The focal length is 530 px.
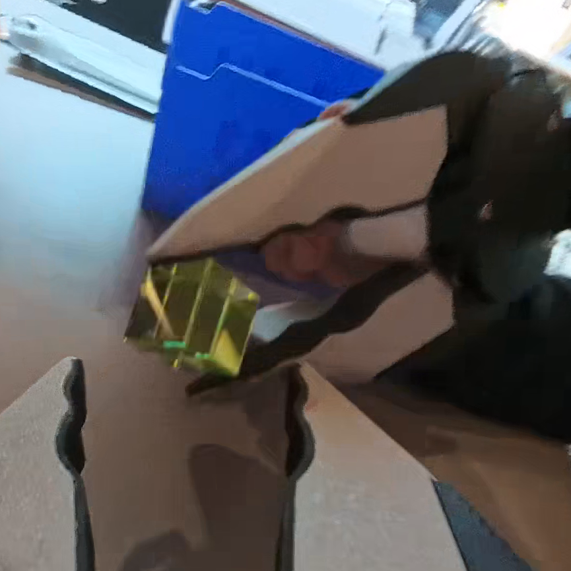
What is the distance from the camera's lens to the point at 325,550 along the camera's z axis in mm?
74

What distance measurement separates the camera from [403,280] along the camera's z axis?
186mm

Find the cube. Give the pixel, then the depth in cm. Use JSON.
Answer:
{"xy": [192, 314], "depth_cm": 13.4}

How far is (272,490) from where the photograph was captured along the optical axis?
224mm

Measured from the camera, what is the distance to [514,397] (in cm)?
35.7

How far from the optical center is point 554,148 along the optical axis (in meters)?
0.220

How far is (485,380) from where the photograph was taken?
13.76 inches

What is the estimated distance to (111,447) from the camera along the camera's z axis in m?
0.203

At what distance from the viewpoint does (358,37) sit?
2044mm
